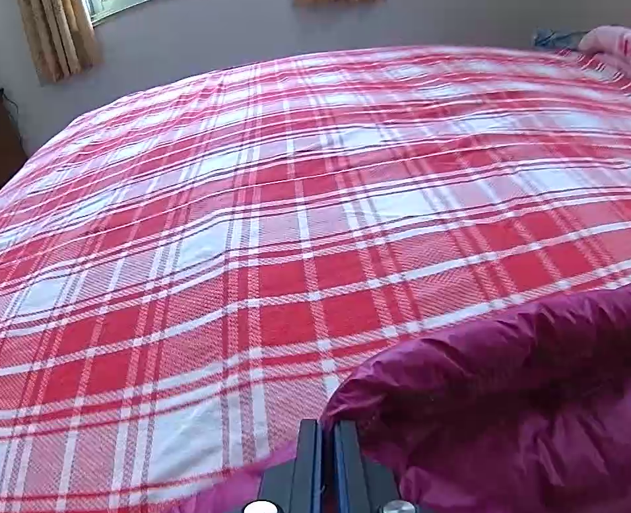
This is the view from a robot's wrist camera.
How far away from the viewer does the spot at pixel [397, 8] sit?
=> about 1.528 metres
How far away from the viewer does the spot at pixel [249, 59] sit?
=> about 1.665 metres
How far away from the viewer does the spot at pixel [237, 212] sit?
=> about 0.345 metres
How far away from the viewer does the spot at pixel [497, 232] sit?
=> about 0.283 metres
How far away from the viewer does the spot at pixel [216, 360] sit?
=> about 0.222 metres
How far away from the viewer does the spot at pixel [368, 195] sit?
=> about 0.344 metres
